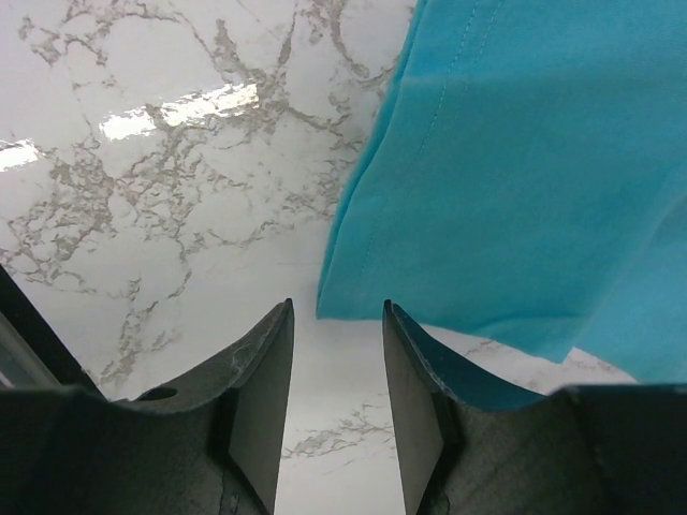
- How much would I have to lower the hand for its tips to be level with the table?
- 0.9 inches.
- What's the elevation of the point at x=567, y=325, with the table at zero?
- 0.0 inches.
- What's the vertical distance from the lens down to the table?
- 5.4 inches.
